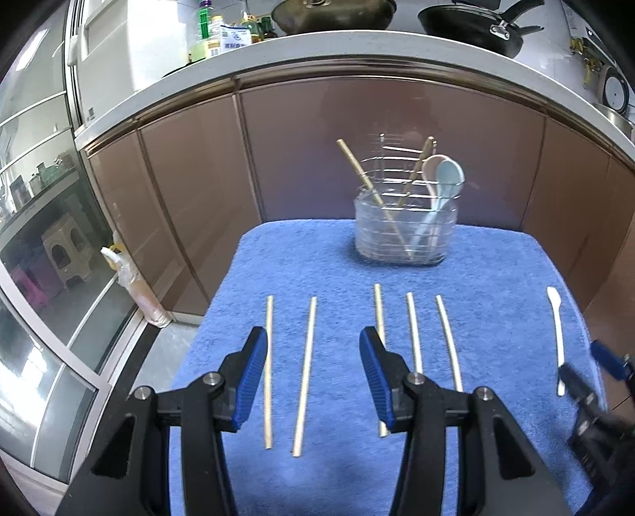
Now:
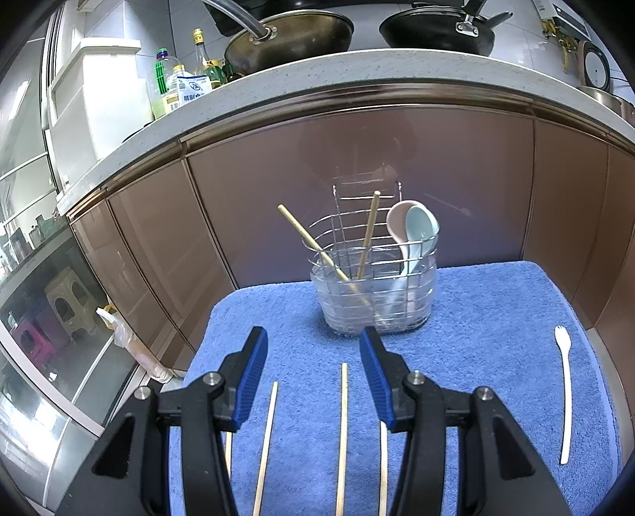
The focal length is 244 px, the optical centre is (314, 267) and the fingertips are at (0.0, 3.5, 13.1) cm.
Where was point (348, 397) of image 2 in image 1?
[382, 311]
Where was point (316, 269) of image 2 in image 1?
[363, 196]
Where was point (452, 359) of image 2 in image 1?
[465, 291]
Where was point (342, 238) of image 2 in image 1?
[381, 178]
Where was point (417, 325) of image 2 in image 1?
[436, 261]
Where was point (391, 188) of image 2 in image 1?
[418, 147]
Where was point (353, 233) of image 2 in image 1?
[391, 175]
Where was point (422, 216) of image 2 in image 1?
[452, 167]
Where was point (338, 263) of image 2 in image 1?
[380, 194]
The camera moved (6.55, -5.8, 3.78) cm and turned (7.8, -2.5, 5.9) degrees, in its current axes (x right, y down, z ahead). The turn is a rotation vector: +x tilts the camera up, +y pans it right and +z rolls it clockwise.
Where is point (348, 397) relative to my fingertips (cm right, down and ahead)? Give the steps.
In image 1: (382, 311)
Lens distortion: too large to triangulate
Depth by eye ≈ 23.7 cm
Right of the camera ≈ 3.7 cm
Down from the camera ≈ 14.1 cm
Offset = (right, down, depth) - fingertips = (3.7, 14.1, 23.7) - (0.0, 3.5, 13.1) = (3.7, 10.6, 10.6) cm
Between the fingers? no
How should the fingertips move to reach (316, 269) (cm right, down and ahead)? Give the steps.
In image 1: (363, 196)
Lens distortion: small
With the camera's turn undone = (363, 196) rotated by (-7.8, 2.5, -5.9) degrees = (367, 225)
Disparity in x = 367 - 316 = 51 px
Pixels from centre = 367 - 314 = 53 px
Depth = (focal length × move right - pixels from centre × move ahead) / disparity = (244 × 6.55 - 53 × 3.78) / 51 = (1598.2 - 200.34) / 51 = 1397.86 / 51 = 27.4 cm
Right of the camera = (x - centre x) × depth / focal length = (316 - 314) × 27.4 / 244 = 0.2 cm
Down from the camera = (y - centre y) × depth / focal length = (269 - 267) × 27.4 / 244 = 0.2 cm
Offset = (right, down, depth) - fingertips = (0.2, 0.2, 27.4) - (0.0, 3.5, 13.1) = (0.2, -3.3, 14.3) cm
Between the fingers? no
